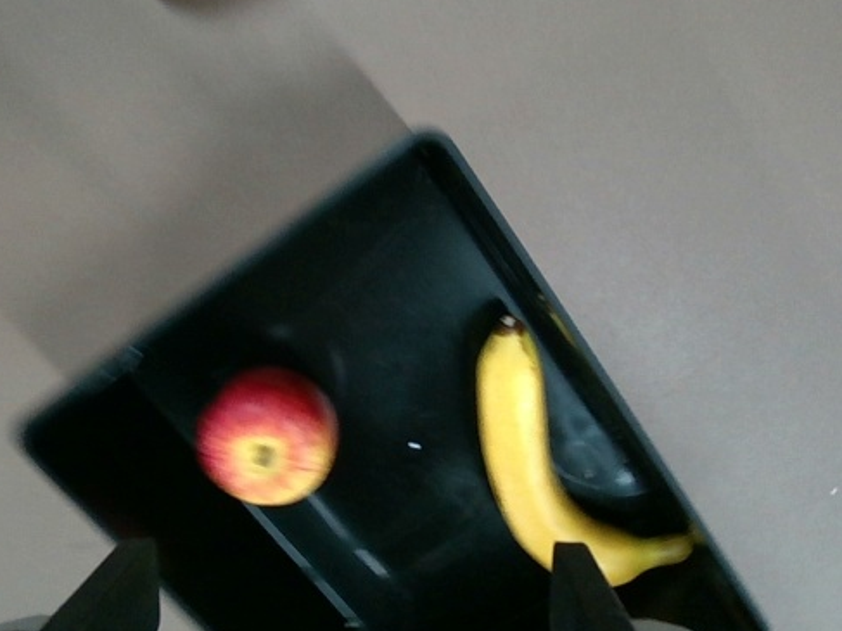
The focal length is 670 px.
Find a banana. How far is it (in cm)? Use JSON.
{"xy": [542, 517], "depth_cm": 38.1}
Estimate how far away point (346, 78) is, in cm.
35.1
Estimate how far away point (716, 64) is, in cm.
34.9
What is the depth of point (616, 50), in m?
0.35
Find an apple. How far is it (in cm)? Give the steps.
Pixel: (265, 439)
Endpoints: (197, 435), (336, 435)
Size in the image = 336 - 197 = 139 px
True size ~ 7.4 cm
Depth = focal length * true size / size in the image = 670 * 7.4 / 139 = 35.7 cm
